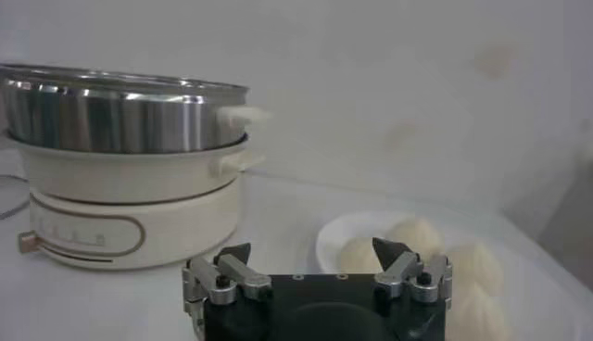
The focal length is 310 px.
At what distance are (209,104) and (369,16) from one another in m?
0.455

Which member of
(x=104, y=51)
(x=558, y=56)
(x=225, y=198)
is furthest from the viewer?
(x=104, y=51)

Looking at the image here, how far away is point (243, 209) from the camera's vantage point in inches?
22.37

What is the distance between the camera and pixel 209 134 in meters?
0.366

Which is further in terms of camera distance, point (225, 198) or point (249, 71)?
point (249, 71)

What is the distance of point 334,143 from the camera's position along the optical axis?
2.353ft

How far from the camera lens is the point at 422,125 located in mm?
673

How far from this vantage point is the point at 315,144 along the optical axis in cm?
72.5

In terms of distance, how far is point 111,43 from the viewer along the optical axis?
2.491ft

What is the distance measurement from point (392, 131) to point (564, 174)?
37.6 centimetres

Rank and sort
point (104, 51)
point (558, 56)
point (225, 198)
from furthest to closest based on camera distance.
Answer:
point (104, 51), point (558, 56), point (225, 198)

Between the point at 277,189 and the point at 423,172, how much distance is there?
33.7 cm

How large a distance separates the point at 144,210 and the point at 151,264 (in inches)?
2.89

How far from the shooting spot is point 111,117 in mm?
302

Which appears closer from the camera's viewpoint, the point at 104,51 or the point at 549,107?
the point at 549,107

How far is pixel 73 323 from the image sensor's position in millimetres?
293

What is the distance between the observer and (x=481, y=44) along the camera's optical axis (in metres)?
0.614

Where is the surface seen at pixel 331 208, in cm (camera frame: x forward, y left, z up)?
(61.1, -6.5, -6.5)

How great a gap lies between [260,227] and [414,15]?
526 mm

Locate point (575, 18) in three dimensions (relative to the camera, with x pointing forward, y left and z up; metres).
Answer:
(0.578, -0.528, 0.299)

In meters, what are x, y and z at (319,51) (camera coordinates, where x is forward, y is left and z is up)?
(0.674, -0.045, 0.276)

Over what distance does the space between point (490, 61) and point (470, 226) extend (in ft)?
1.111

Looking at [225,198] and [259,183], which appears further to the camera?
[259,183]
